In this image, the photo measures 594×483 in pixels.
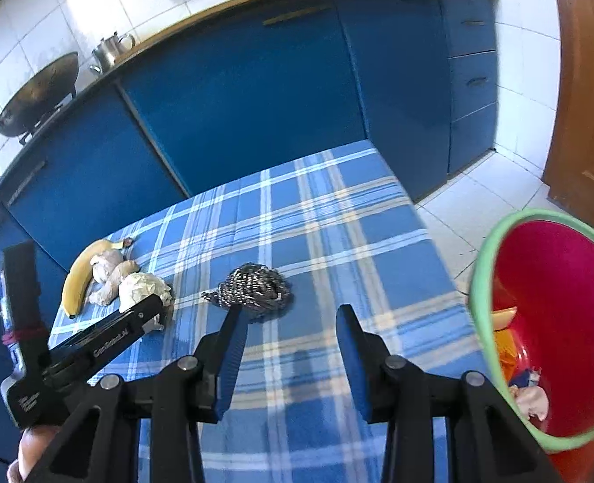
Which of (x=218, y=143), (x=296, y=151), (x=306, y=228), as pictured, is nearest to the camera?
(x=306, y=228)

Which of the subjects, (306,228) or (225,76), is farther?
(225,76)

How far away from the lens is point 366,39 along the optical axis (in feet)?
1.61

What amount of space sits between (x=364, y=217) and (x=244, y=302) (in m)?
0.14

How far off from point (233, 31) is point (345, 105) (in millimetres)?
316

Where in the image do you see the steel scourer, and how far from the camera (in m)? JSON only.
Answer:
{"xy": [253, 288], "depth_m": 0.193}

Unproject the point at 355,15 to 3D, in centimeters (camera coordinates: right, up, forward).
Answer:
(13.5, 50.7, 44.1)

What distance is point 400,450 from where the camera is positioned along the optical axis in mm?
45

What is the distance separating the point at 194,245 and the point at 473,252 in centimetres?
83.9

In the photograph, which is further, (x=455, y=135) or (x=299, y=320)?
(x=455, y=135)

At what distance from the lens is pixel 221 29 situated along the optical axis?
371 mm

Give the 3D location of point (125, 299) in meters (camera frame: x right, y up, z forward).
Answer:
(-0.164, -0.056, 0.218)

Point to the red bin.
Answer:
(569,303)

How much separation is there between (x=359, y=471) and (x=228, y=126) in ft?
1.85

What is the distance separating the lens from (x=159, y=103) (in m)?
0.41

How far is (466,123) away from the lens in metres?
0.81

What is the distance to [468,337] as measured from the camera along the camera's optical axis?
5.98 inches

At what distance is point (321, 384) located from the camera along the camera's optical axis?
0.543ft

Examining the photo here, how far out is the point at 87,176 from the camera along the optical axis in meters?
0.41
